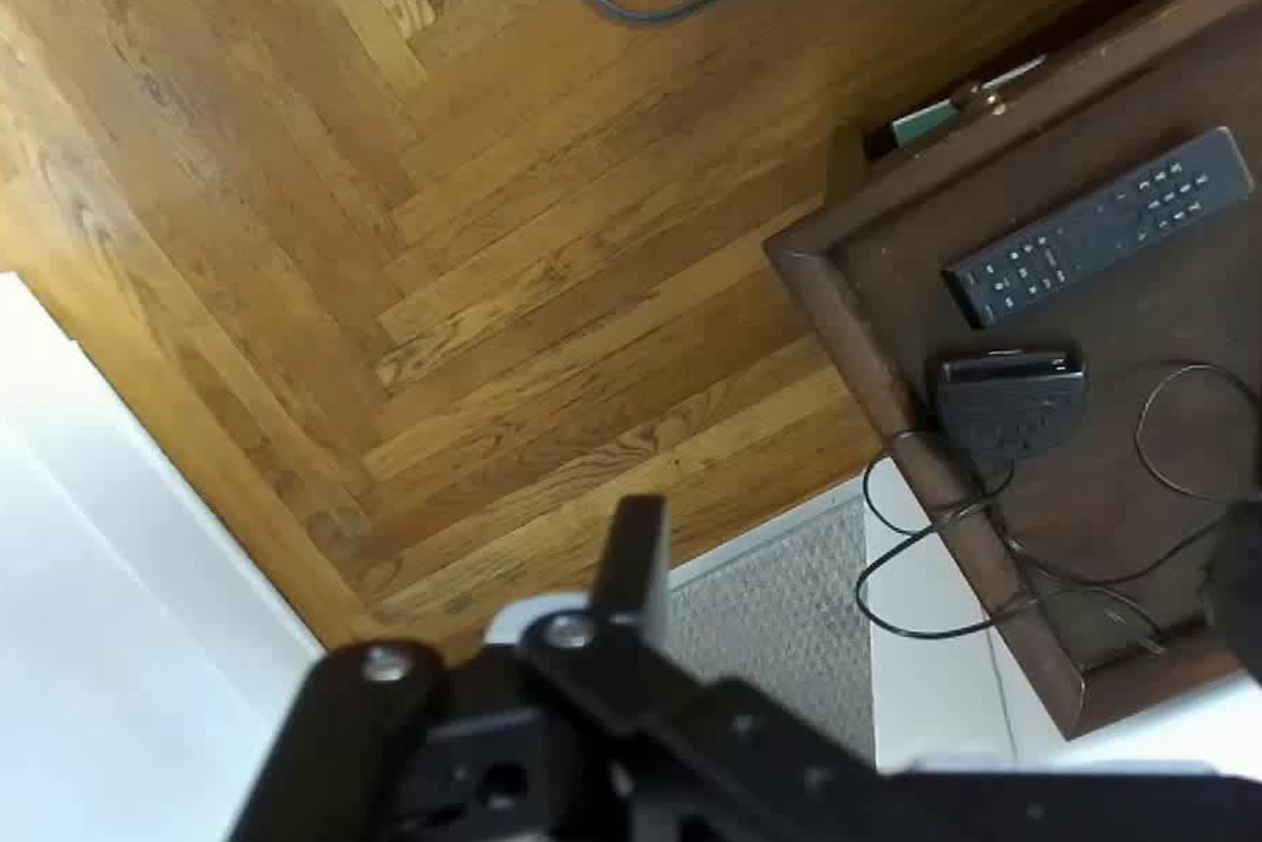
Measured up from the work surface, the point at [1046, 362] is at 25 mm.
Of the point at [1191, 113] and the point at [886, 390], the point at [1191, 113] is lower.
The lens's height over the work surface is 640 mm.
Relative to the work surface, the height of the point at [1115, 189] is 22 mm.
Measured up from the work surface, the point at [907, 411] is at 18 mm.
